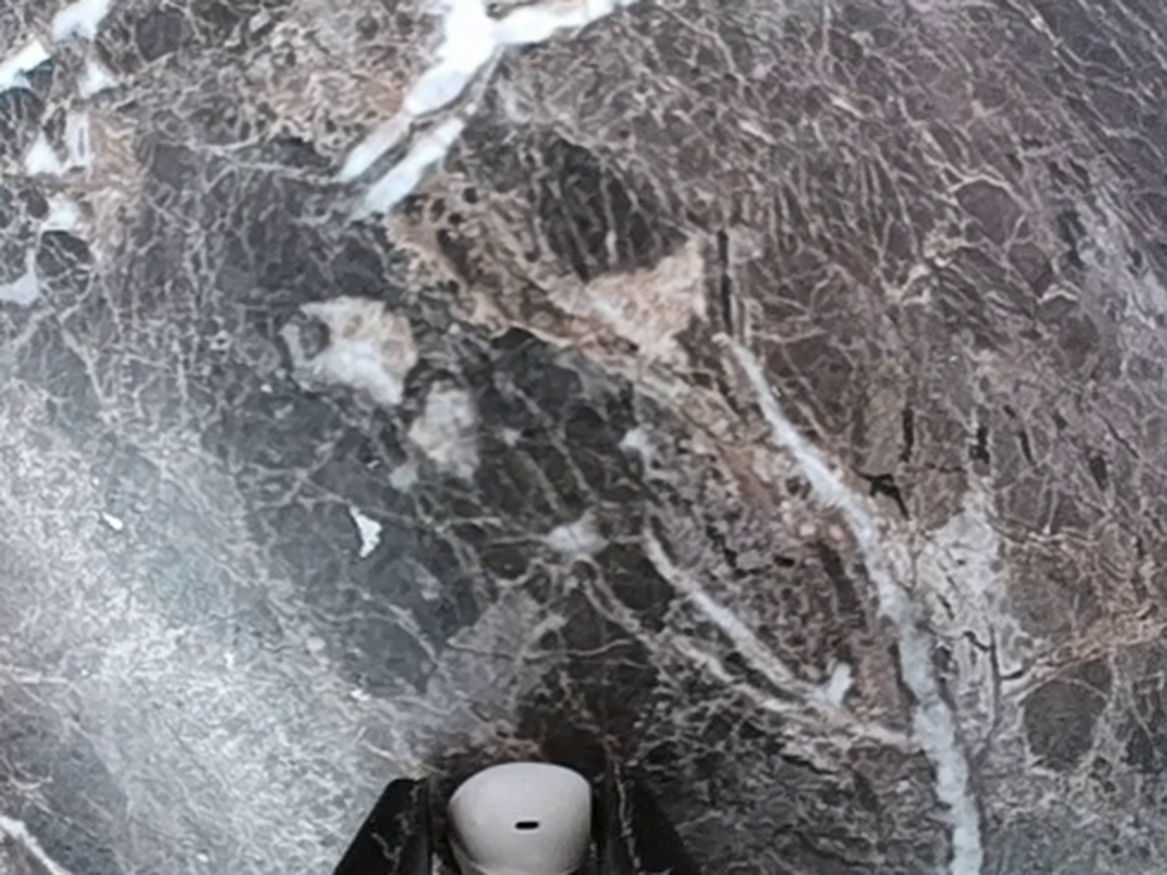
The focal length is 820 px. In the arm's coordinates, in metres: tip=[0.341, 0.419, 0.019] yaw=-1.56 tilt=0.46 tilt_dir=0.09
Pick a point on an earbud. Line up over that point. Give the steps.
Earbud: at (520, 816)
Spot straight below the gripper: (513, 814)
Gap right in the image: about 0.001 m
Gap up in the image: about 0.003 m
Image right, in the arm's axes = (cos(yaw), sin(yaw)) = (cos(-1.56), sin(-1.56)) = (0.011, -1.000)
Image up, in the arm's axes = (-sin(yaw), cos(yaw)) = (1.000, 0.011)
Move = gap right * image right + gap up * image up = 0.001 * (0.011, -1.000) + 0.003 * (1.000, 0.011) = (0.003, -0.001) m
New position = tip + move = (0.341, 0.419) + (0.003, -0.001) = (0.344, 0.418) m
Distance to move = sqrt(0.003^2 + (-0.001)^2) = 0.003 m
Lined up before moving (within 0.02 m)? 0.003 < 0.02, so yes
